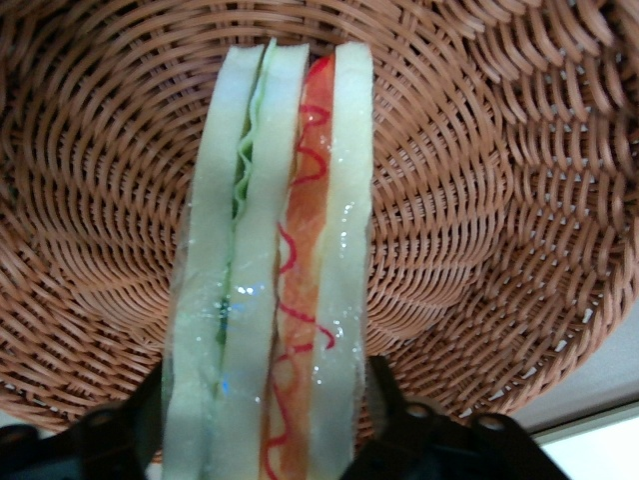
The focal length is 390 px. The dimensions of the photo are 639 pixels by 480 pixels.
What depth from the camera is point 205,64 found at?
13.3 cm

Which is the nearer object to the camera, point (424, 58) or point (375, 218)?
point (424, 58)

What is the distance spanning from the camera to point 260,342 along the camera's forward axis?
10.3 cm

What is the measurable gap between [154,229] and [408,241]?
0.114 m

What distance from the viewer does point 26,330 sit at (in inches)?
7.15

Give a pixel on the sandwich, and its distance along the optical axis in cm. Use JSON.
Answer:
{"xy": [271, 269], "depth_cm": 10.7}

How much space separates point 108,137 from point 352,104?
98 millimetres

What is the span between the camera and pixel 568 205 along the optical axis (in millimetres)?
148

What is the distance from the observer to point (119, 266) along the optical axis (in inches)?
7.19

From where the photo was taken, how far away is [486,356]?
0.656ft

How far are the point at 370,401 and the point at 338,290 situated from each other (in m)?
0.061

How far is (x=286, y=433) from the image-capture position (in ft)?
0.331

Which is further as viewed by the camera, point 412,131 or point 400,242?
point 400,242

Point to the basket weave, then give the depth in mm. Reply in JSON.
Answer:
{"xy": [479, 200], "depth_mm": 167}

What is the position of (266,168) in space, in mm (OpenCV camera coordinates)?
(-16, -22, 111)

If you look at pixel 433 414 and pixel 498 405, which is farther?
pixel 498 405

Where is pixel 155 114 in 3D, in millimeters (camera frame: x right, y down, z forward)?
(-62, -48, 142)

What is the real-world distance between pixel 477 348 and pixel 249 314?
14.5cm

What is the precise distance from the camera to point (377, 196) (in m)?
0.160
